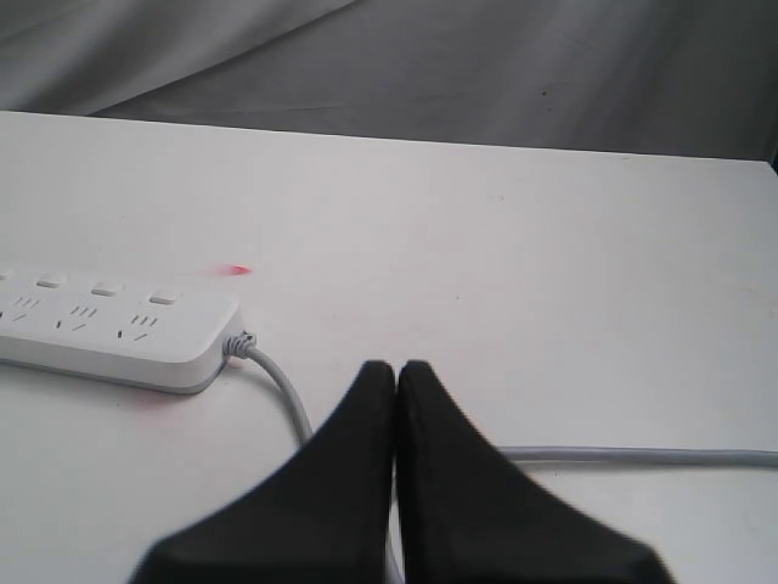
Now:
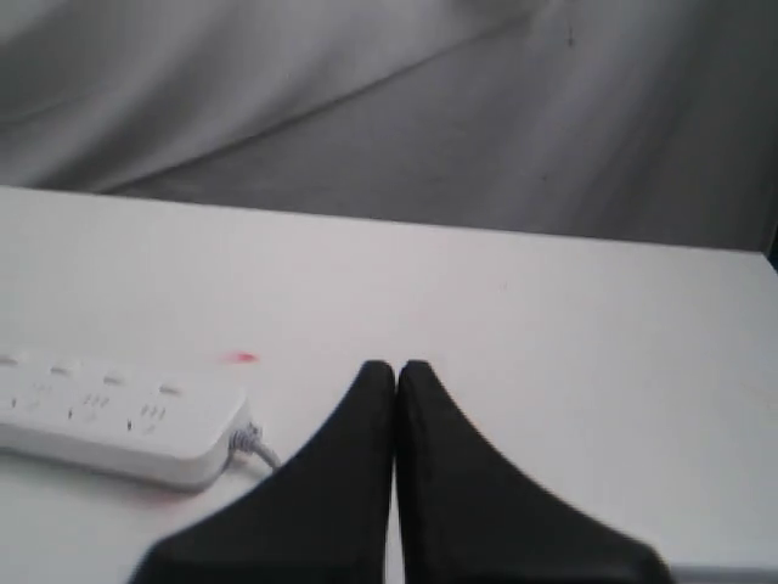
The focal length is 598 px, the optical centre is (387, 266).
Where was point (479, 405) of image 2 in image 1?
[473, 311]
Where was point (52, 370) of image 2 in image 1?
[39, 284]
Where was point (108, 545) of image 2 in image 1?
[106, 448]
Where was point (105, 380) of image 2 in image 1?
[93, 291]
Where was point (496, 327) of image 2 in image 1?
[492, 237]
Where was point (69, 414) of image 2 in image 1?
[58, 324]
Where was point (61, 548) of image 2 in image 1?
[58, 451]
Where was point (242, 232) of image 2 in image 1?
[231, 151]
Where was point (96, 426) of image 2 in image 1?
[86, 335]
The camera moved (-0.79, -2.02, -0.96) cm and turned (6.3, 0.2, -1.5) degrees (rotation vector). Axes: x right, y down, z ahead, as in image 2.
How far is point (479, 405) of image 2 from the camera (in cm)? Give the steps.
Same point in image 1: (473, 311)
Lens distortion: small
With the camera's turn undone = (473, 311) rotated by (-6.3, -0.2, 1.5) degrees = (470, 380)
Shift in y = 380 - 405 = -25 px
Pixels from centre = 380 - 266 = 114 px
Depth = (focal length × move down - pixels from centre × move ahead) / shift = (598 × (-2.02) - 114 × (-0.96)) / (-25) = (-1207.96 - (-109.44)) / (-25) = -1098.52 / (-25) = 43.9 cm
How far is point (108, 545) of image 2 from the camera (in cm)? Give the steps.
Same point in image 1: (106, 448)
Lens distortion: small
With the camera's turn undone = (106, 448) rotated by (-6.3, -0.2, 1.5) degrees = (86, 515)
Shift in y = 515 - 545 = -30 px
Pixels from centre = 515 - 266 = 249 px
Depth = (focal length × move down - pixels from centre × move ahead) / shift = (598 × (-2.02) - 249 × (-0.96)) / (-30) = (-1207.96 - (-239.04)) / (-30) = -968.92 / (-30) = 32.3 cm
